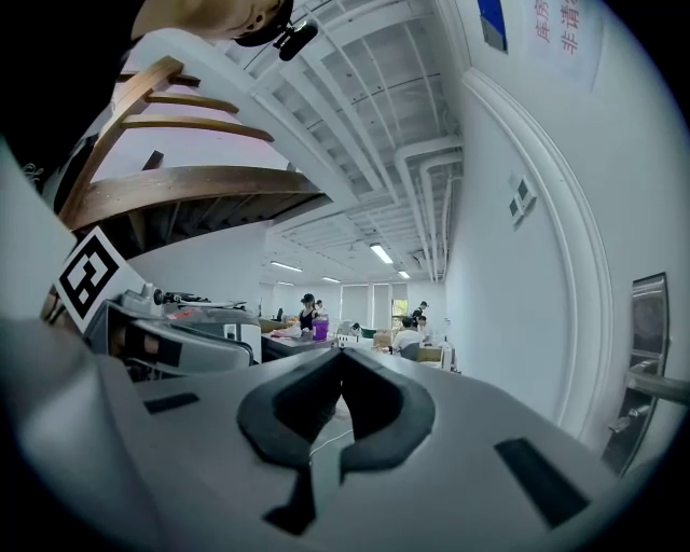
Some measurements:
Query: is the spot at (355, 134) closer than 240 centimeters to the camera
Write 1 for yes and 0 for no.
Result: 1
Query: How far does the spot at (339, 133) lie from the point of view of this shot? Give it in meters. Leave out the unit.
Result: 0.950
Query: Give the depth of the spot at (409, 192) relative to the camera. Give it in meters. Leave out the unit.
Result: 1.395
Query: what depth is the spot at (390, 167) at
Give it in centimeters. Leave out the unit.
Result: 151.1
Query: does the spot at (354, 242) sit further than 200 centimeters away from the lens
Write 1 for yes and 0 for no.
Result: 1
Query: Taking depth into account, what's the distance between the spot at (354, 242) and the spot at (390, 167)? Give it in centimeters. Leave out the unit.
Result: 164.2
